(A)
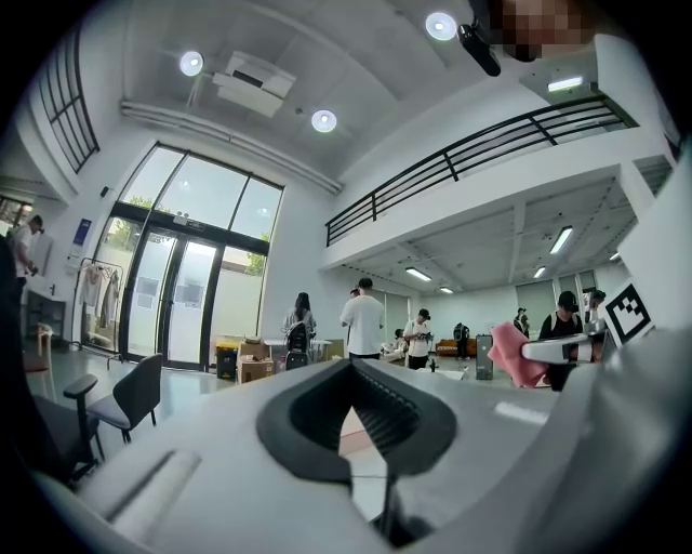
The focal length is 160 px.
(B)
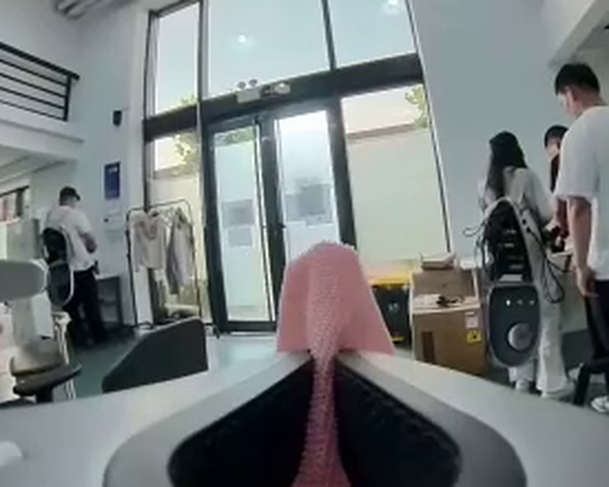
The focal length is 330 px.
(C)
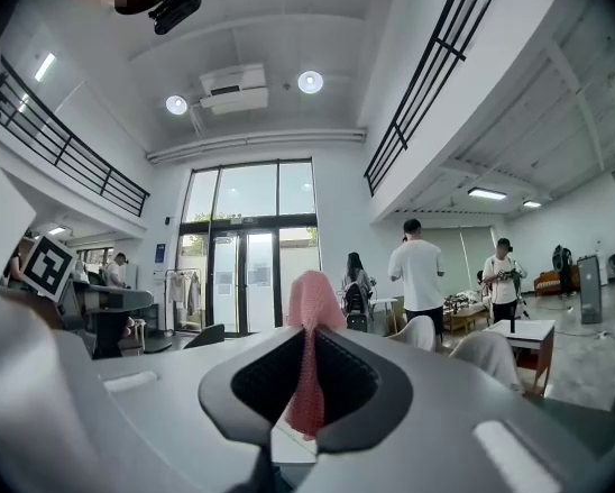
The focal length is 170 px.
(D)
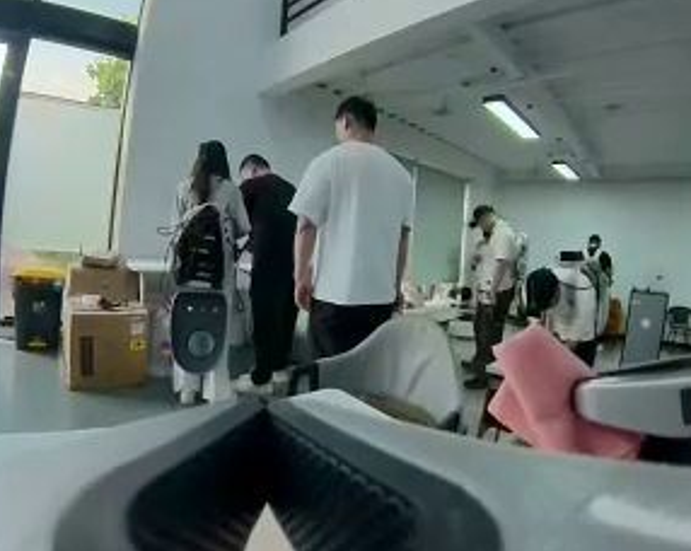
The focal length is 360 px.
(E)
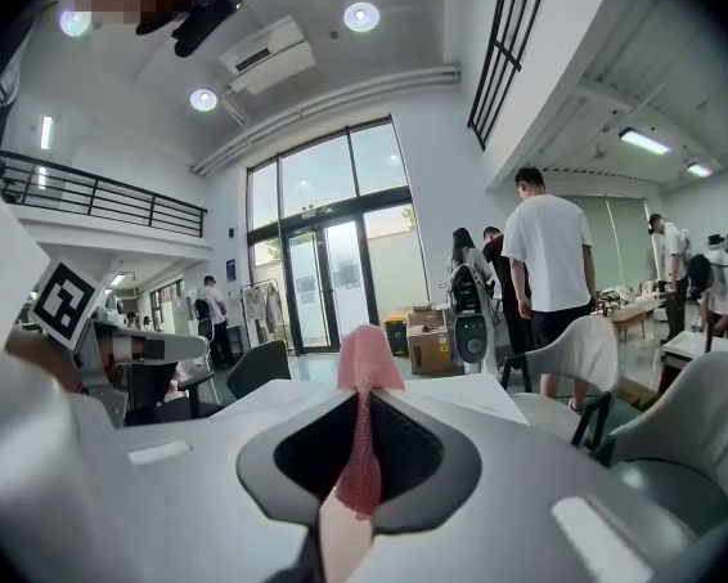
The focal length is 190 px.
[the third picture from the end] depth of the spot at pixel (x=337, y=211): 3.5 m
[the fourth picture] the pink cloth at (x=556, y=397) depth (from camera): 0.2 m
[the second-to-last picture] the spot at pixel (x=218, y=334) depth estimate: 1.8 m
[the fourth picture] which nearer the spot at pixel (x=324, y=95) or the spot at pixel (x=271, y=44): The spot at pixel (x=271, y=44)
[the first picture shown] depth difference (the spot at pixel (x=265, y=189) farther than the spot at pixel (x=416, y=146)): 0.9 m
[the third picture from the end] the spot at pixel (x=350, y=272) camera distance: 2.2 m
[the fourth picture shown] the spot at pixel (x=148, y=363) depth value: 2.0 m
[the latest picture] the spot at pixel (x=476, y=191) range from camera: 2.5 m
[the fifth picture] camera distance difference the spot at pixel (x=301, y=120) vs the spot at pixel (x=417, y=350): 0.9 m
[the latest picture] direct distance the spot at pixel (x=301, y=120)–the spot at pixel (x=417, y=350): 4.4 m
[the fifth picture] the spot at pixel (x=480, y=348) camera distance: 1.5 m
